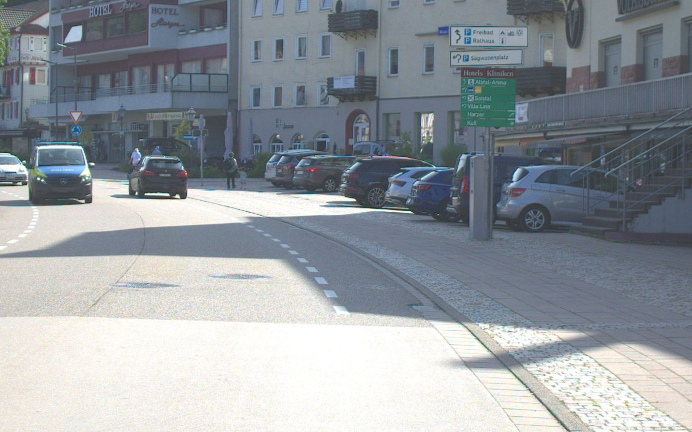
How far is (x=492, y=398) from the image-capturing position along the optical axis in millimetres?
11172

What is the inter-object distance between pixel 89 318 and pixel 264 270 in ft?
23.2

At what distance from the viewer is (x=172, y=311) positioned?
644 inches

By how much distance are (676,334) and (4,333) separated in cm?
621

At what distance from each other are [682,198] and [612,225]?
5.13ft

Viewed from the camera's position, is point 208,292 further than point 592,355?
Yes

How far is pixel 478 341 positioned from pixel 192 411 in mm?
5064

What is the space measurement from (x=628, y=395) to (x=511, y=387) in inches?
33.6

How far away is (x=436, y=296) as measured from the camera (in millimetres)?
19726

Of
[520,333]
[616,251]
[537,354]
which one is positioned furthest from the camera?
[616,251]

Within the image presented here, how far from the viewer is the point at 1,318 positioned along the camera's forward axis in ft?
50.8

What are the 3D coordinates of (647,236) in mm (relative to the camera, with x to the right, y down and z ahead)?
(6106, 401, 32806)

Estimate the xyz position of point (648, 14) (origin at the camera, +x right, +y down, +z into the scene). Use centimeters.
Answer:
(911, -604, 4887)

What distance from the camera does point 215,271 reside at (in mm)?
21881

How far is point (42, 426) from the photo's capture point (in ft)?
30.8

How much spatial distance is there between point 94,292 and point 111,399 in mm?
7853

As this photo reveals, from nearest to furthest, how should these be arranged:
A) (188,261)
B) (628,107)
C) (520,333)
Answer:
(520,333), (188,261), (628,107)

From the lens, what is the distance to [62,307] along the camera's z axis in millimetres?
16594

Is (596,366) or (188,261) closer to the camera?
(596,366)

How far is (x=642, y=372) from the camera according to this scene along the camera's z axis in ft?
41.0

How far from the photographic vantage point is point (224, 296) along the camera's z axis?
18.4 meters

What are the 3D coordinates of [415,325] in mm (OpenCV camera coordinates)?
(685, 1065, 15857)

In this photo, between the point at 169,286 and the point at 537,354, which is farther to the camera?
the point at 169,286
